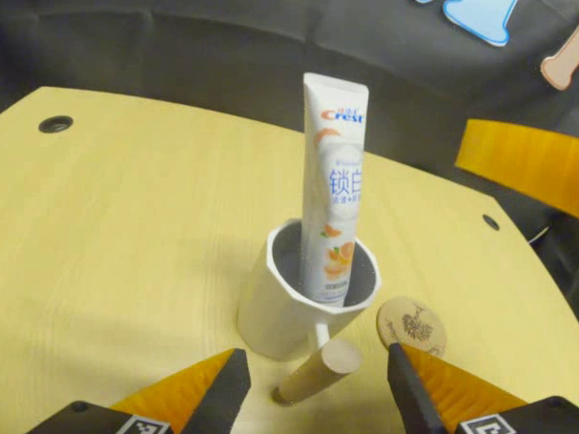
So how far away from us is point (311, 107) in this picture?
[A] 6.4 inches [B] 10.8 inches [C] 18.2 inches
[A]
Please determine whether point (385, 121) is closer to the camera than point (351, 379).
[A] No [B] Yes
[A]
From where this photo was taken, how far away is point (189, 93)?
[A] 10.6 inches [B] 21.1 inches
[B]
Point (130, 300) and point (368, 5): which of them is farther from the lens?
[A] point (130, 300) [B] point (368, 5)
[B]
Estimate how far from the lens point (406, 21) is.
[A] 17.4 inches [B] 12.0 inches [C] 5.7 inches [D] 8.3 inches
[A]
